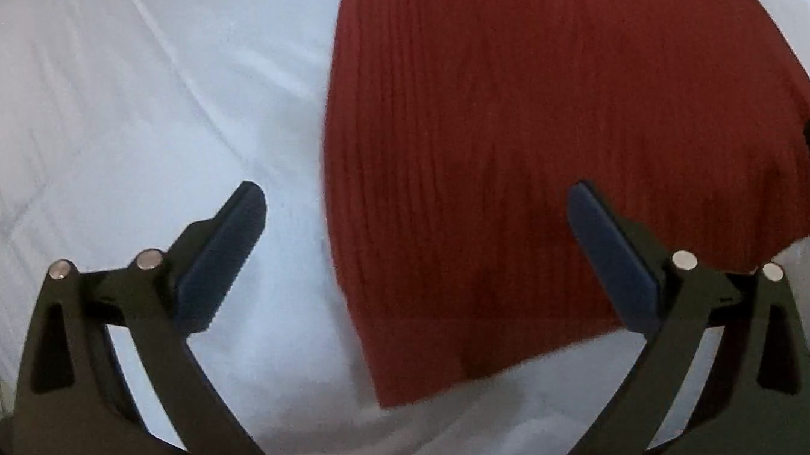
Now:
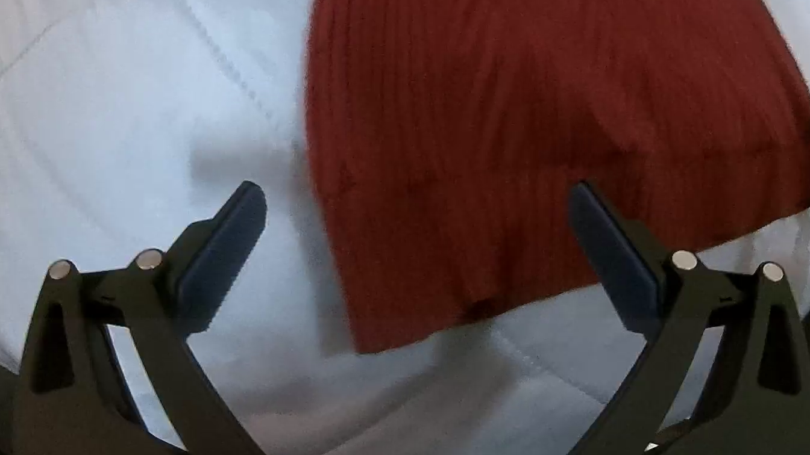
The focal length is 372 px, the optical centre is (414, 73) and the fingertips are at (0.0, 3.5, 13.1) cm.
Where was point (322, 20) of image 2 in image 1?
[334, 129]
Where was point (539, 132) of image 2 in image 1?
[538, 214]
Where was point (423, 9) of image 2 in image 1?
[426, 108]
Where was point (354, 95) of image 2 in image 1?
[367, 200]
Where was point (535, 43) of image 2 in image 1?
[534, 123]
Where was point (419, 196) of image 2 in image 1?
[430, 283]
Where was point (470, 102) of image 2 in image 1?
[473, 194]
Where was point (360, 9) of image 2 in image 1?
[367, 118]
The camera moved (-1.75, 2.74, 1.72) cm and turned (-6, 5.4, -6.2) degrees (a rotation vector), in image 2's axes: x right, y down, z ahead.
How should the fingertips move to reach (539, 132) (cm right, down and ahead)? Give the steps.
Same point in image 1: (538, 214)
Lens distortion: large, but it has little effect on this depth
With the camera's turn undone = (538, 214) rotated by (6, -5.4, 6.2) degrees = (484, 178)
Parallax in x = 484 - 539 = -55 px
Pixels from centre = 484 - 414 = 70 px
Depth = (focal length * move right - pixels from centre * move ahead) / parallax = (372 * (-1.75) - 70 * 1.72) / (-55) = (-651 - 120.4) / (-55) = -771.4 / (-55) = 14.0 cm
Right of the camera ~ 5.0 cm
Down from the camera ~ 2.4 cm
From the fingertips = (right, down, depth) - fingertips = (5.0, 2.4, 14.0) - (0.0, 3.5, 13.1) = (5.0, -1.1, 0.9) cm
Between the fingers? maybe
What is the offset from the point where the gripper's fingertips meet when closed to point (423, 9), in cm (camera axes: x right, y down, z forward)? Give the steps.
Same point in image 1: (426, 108)
Lens distortion: small
With the camera's turn undone = (426, 108) rotated by (6, -5.4, 6.2) degrees = (389, 68)
Parallax in y = 68 - 9 = 59 px
Pixels from centre = 68 - 73 = -5 px
Depth = (focal length * move down - pixels from centre * move ahead) / parallax = (372 * 2.74 - (-5) * 1.72) / 59 = (1019.28 - (-8.6)) / 59 = 1027.88 / 59 = 17.4 cm
Right of the camera = (x - centre x) * depth / focal length = (423 - 414) * 17.4 / 372 = 0.4 cm
Down from the camera = (y - centre y) * depth / focal length = (9 - 73) * 17.4 / 372 = -3.0 cm
From the fingertips = (right, down, depth) - fingertips = (0.4, -3.0, 17.4) - (0.0, 3.5, 13.1) = (0.4, -6.5, 4.3) cm
Between the fingers? no
